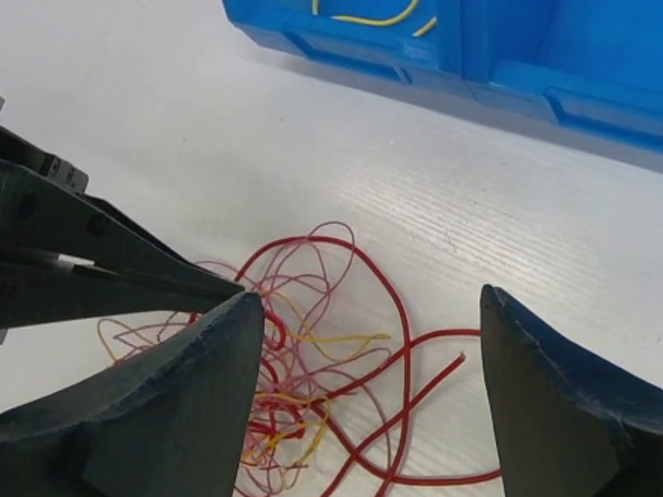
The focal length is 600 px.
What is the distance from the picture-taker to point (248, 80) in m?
0.403

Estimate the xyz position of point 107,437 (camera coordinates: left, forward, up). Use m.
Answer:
(0.026, 0.072, -0.022)

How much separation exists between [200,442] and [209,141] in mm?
327

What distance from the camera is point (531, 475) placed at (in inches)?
3.77

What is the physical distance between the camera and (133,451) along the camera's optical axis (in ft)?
0.259

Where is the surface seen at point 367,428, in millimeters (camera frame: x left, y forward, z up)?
(-20, 324, -97)

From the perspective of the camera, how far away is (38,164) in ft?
0.749

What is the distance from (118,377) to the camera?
9.5 centimetres

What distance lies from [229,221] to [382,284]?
4.53 inches

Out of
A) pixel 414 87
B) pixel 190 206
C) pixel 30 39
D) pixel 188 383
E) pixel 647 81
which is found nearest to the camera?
pixel 188 383

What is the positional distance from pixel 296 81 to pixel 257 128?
4.0 cm

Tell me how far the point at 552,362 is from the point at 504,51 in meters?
0.219

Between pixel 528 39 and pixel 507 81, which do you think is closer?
pixel 507 81

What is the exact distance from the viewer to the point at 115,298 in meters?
0.227

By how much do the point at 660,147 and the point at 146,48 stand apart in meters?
0.363

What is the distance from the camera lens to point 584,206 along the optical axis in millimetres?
293

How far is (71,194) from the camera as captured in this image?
200 millimetres

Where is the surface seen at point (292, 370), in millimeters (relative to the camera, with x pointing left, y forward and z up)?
(22, 349, -70)

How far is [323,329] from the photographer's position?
1.134 feet

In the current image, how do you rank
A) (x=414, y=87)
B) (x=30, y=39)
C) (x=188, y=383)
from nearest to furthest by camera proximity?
(x=188, y=383), (x=414, y=87), (x=30, y=39)

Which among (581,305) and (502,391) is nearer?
(502,391)

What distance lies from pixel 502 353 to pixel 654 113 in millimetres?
174

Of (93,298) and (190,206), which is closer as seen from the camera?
(93,298)
